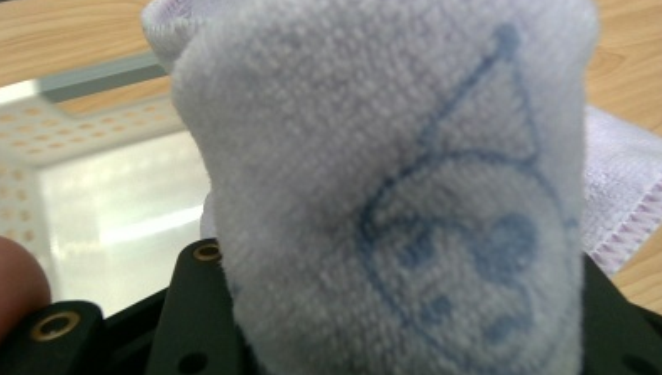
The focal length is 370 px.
[request] What's the camera depth reading for point (118, 367) in centimeters? A rough figure will do. Don't use digits.
[reply] seven centimetres
[request] How far back from the lens is point (0, 81) in centimeters? A rough figure will do. Don't use digits.
[reply] twenty-eight centimetres
[request] What's the camera depth reading for point (294, 66) in centimeters? A rough figure will do. Don't use digits.
[reply] five centimetres
[request] Let me know the depth of point (405, 147). (Unit: centimeters) A rough figure will do. Don't use digits.
[reply] five centimetres
[request] Which is closest to the camera between point (47, 120) and point (131, 278)?
[reply] point (47, 120)
[request] How much distance separates the camera from point (234, 180) in centimeters? A rough figure will do. Don't use digits.
[reply] six centimetres
